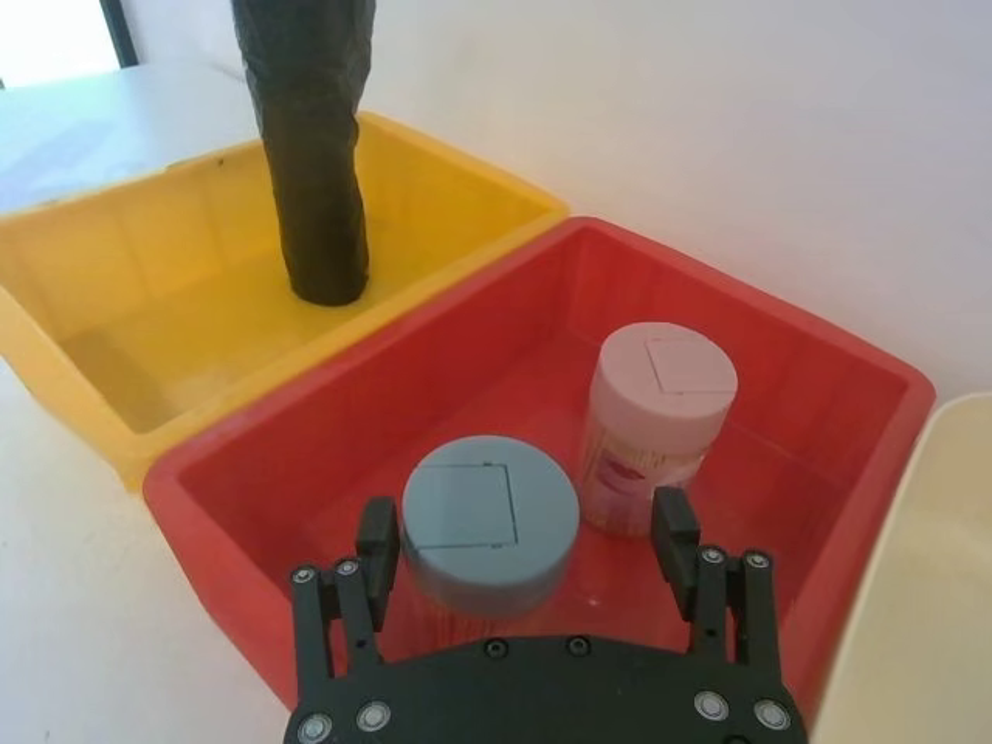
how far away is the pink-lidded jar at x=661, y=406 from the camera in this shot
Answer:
~0.212 metres
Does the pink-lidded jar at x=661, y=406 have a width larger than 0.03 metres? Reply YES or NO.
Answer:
YES
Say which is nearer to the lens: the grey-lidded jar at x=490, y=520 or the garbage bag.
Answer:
the grey-lidded jar
